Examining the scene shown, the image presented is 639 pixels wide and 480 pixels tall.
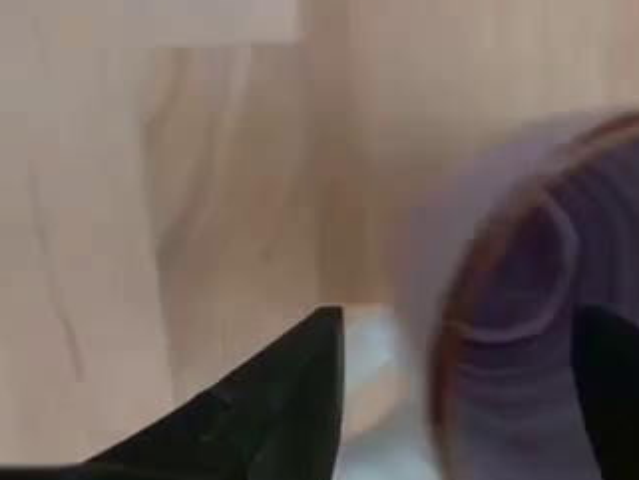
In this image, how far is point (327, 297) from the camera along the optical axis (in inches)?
7.61

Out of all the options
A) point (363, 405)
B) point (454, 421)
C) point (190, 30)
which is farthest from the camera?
point (363, 405)

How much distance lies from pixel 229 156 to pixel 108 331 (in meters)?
0.060

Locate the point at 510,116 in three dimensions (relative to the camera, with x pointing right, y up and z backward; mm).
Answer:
(58, 37, -188)

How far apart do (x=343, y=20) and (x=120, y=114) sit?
6.6 cm

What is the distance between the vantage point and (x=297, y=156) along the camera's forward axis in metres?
0.186

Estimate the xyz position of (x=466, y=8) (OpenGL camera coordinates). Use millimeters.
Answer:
(43, 67, -182)

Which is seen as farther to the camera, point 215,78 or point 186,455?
point 215,78

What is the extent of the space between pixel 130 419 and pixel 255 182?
0.077 meters

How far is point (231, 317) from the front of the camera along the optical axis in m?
0.192

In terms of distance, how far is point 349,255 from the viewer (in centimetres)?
19.2

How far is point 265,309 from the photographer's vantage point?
0.192m

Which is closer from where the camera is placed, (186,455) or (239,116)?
(186,455)

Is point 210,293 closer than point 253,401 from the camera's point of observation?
No

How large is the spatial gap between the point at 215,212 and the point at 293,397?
4.68 inches

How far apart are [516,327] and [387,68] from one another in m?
0.082

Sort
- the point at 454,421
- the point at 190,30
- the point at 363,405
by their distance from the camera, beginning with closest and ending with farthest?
the point at 454,421 < the point at 190,30 < the point at 363,405

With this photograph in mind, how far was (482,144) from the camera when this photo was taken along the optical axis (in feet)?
0.619

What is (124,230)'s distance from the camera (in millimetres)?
186

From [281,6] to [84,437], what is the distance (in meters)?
0.133

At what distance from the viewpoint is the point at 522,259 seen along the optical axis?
176mm

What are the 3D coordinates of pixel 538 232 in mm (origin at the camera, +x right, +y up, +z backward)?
(61, 2, -174)

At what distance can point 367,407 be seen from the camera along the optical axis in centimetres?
20.0
